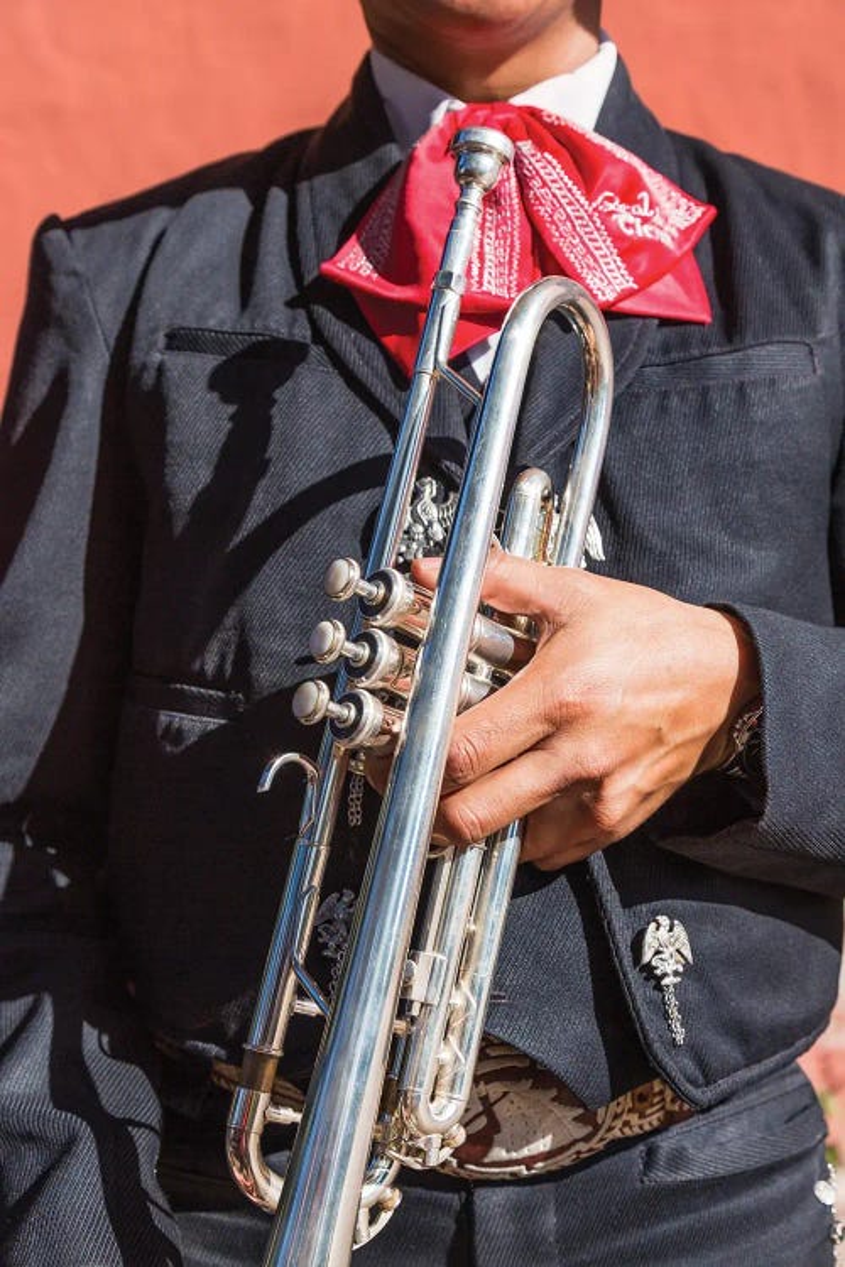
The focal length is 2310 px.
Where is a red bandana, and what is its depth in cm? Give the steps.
Location: (526, 232)
Edge pixels: (323, 266), (715, 212)
Size in the image = √((715 − 323)² + (266 − 212)²) = 396 px
Actual size ≈ 19.4 cm
Distance = focal length × actual size ÷ size in the image = 2310 × 19.4 ÷ 396 = 113.2 cm
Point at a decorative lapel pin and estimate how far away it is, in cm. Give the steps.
Location: (668, 967)
Edge pixels: (661, 916), (676, 1046)
Size in the image = √((676 − 661)² + (1046 − 916)²) = 131 px
Actual size ≈ 6.0 cm
Distance = focal length × actual size ÷ size in the image = 2310 × 6.0 ÷ 131 = 105.8 cm
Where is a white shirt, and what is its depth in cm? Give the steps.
Location: (435, 102)
Edge pixels: (404, 149), (614, 61)
Size in the image = √((614 − 404)² + (149 − 61)²) = 228 px
Actual size ≈ 11.7 cm
Distance = focal length × actual size ÷ size in the image = 2310 × 11.7 ÷ 228 = 118.5 cm
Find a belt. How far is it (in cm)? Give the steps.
Location: (523, 1115)
Edge pixels: (212, 1078), (688, 1115)
Size in the image = √((688 − 212)² + (1115 − 1078)²) = 477 px
Actual size ≈ 22.3 cm
Distance = focal length × actual size ÷ size in the image = 2310 × 22.3 ÷ 477 = 108.0 cm
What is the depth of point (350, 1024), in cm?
92.2
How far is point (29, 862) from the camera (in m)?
1.15
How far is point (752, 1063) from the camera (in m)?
1.09
